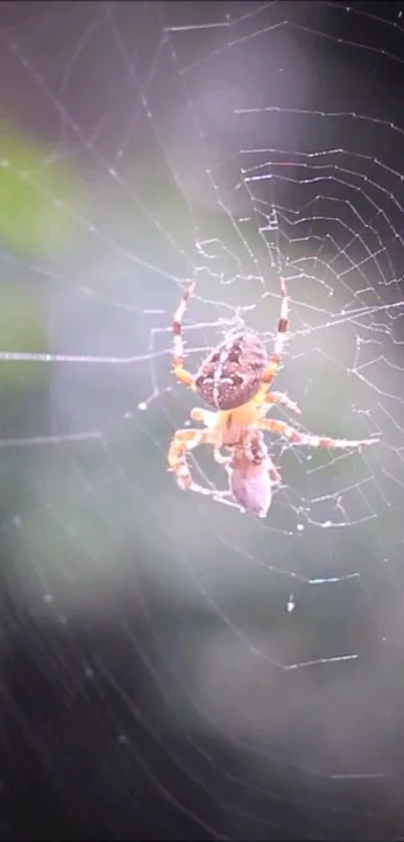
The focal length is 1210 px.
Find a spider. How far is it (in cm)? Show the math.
Position in the image: (238, 411)
Edge pixels: (193, 281), (256, 514)
Apparent span = √((256 − 193)² + (514 − 281)²) = 241 px
Physical span ≈ 2.8 cm
Depth = focal length × physical span / apparent span = 1210 × 2.8 / 241 = 14.1 cm
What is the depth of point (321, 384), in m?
0.149
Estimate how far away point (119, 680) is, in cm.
16.5
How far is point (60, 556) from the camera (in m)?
0.153
